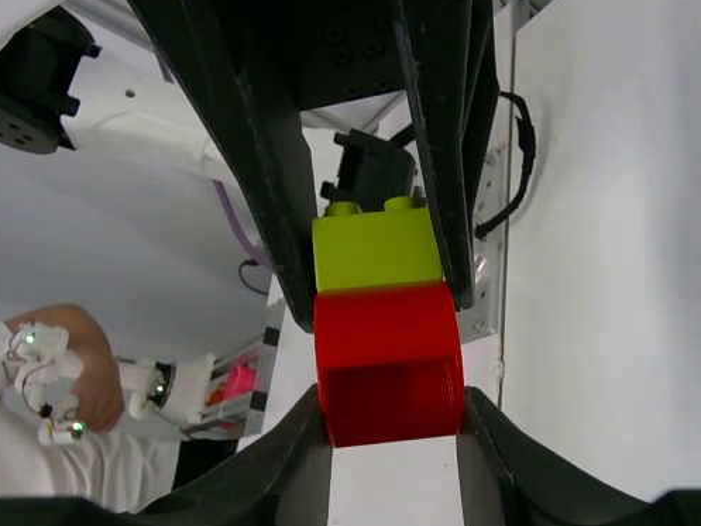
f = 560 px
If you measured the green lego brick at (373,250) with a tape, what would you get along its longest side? 31 mm.
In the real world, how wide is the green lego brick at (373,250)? 19 mm.
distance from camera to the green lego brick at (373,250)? 139 mm.
